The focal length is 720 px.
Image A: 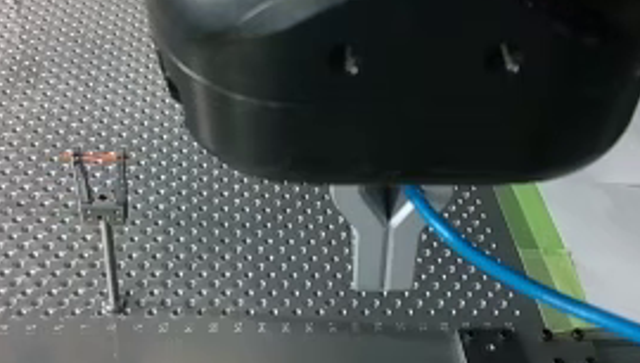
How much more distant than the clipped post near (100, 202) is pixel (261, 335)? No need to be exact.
approximately 8 cm

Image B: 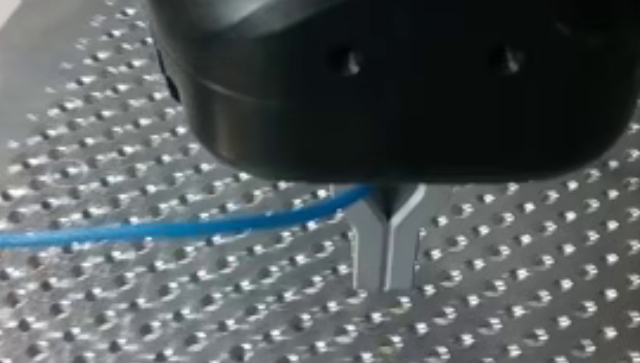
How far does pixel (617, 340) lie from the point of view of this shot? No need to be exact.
approximately 31 cm

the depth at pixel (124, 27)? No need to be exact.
approximately 42 cm

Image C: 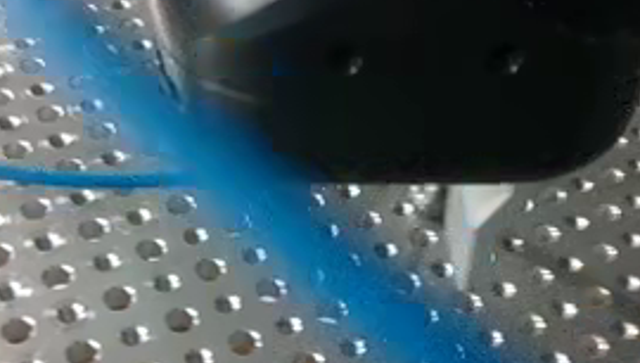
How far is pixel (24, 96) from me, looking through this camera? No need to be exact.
approximately 26 cm

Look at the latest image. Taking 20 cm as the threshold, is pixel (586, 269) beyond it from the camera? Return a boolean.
true

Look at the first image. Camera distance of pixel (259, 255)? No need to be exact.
approximately 65 cm

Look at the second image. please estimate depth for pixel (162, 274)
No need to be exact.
approximately 32 cm

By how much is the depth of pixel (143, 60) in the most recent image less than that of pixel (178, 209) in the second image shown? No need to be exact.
5 cm

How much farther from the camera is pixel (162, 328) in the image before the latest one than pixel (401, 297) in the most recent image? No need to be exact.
8 cm

